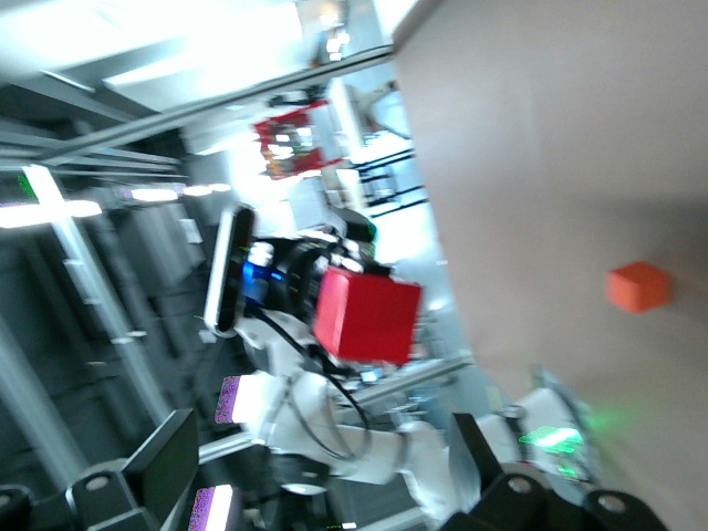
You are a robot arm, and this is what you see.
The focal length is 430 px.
**Quick one: depth of the spot at <608, 378>?**
~0.779 metres.

**What's the camera's distance to the spot at <564, 202>?**
~0.732 metres.

**Locate a red block and estimate the distance from the camera (m). It may not be in the frame, in which case answer "N/A".**
<367, 315>, 0.202 metres

